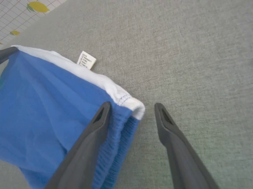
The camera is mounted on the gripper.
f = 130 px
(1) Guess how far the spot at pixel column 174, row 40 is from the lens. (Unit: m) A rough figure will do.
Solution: 0.13 m.
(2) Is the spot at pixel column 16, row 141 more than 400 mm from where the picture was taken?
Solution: No.
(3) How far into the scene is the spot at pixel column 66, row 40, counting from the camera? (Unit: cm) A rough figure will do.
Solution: 21 cm.
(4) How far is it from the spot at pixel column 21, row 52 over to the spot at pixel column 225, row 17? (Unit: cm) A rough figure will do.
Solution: 33 cm.
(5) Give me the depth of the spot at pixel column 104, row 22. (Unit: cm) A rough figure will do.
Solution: 18 cm.
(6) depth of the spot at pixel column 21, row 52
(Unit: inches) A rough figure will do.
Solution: 10 in.
